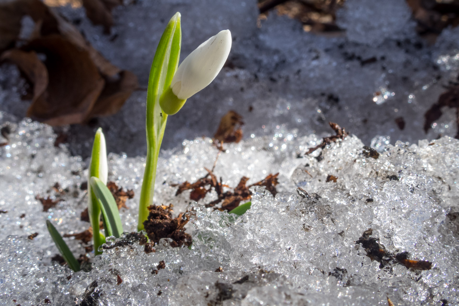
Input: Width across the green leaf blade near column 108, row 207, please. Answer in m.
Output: About 0.004 meters
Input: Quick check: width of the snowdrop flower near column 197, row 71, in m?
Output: About 0.009 meters
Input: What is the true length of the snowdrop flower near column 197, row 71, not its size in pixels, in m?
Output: About 0.027 meters
